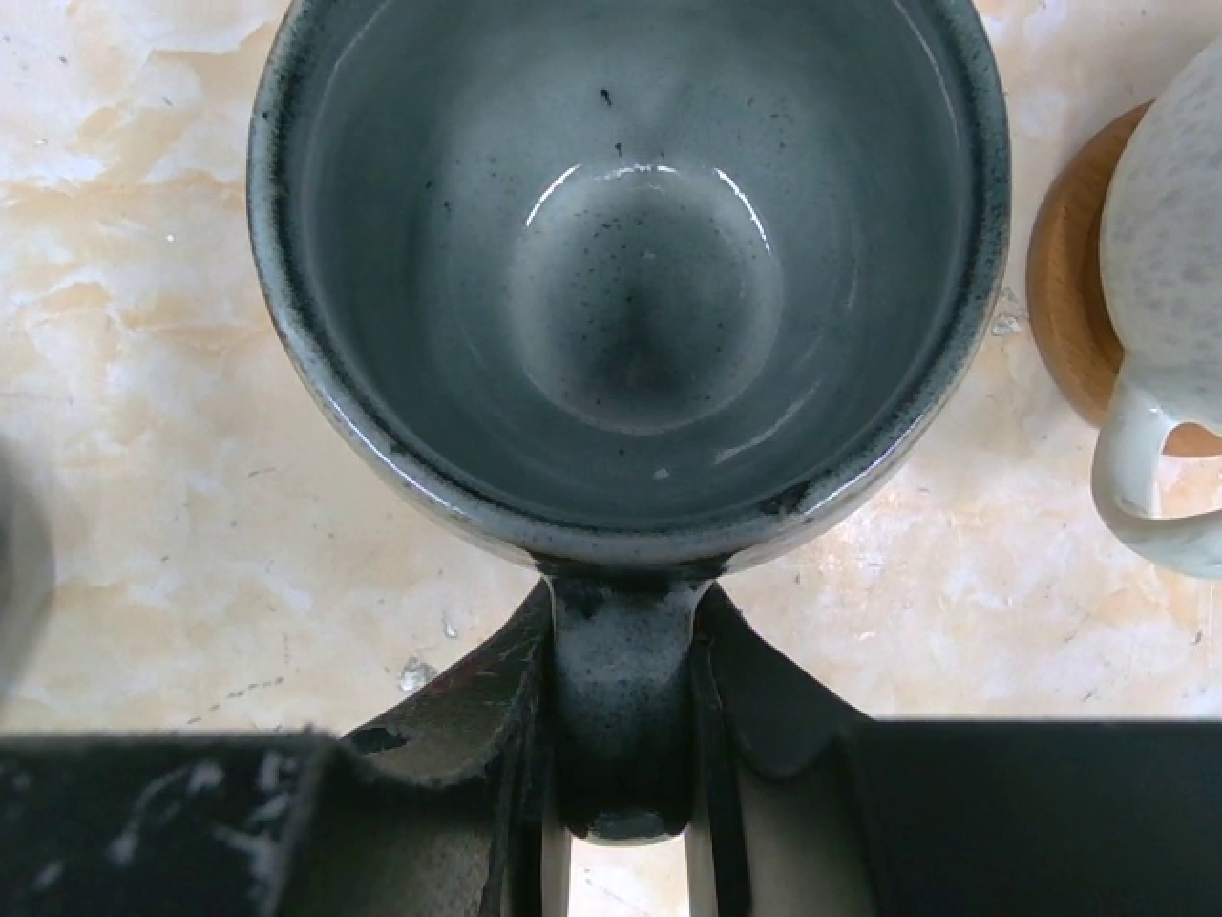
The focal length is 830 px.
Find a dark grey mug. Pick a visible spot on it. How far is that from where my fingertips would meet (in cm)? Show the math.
Where the fingertips would meet: pixel (637, 578), depth ≈ 14.9 cm
Dark grey mug: pixel (627, 218), depth ≈ 13.0 cm
Forward = object depth − fingertip depth = 13.0 − 14.9 = -1.9 cm
Right of the fingertips ≈ -0.1 cm
Down from the fingertips ≈ -5.9 cm
Total distance = √(forward² + right² + down²) = √((-1.9)² + (-0.1)² + (-5.9)²) = 6.2 cm
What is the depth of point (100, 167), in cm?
18.4
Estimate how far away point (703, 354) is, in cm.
13.0
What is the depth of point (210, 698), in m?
0.20
